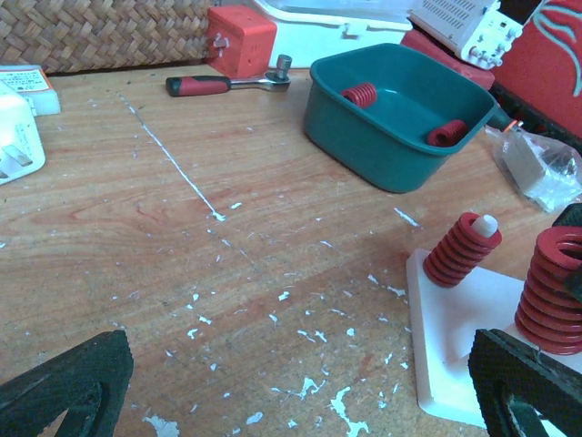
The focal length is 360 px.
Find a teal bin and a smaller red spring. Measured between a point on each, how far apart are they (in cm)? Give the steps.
Teal bin: pixel (378, 140), depth: about 30.9 cm
Smaller red spring: pixel (461, 249), depth: about 23.7 cm
Difference across the image: about 9.8 cm
Depth difference = 30.9 - 23.7 = 7.2 cm
Total distance = sqrt(difference across the image^2 + depth difference^2) = sqrt(9.8^2 + 7.2^2) = 12.2 cm
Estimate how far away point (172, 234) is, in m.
0.243
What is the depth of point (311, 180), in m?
0.327
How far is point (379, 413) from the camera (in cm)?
20.0
